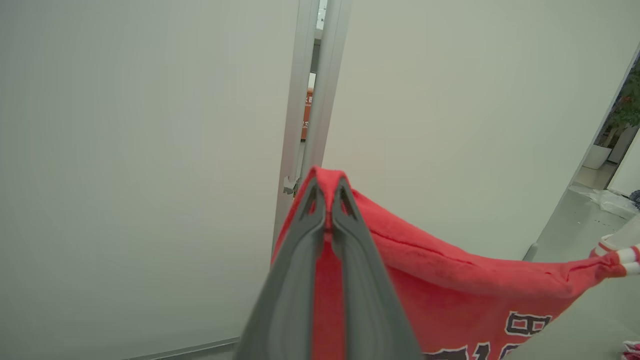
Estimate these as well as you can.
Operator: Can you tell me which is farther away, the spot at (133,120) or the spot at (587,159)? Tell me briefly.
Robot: The spot at (587,159) is the farther one.
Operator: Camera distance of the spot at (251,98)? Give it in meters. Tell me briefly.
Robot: The spot at (251,98) sits about 0.383 metres away.
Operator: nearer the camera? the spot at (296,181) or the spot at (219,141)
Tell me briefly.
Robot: Closer: the spot at (219,141)
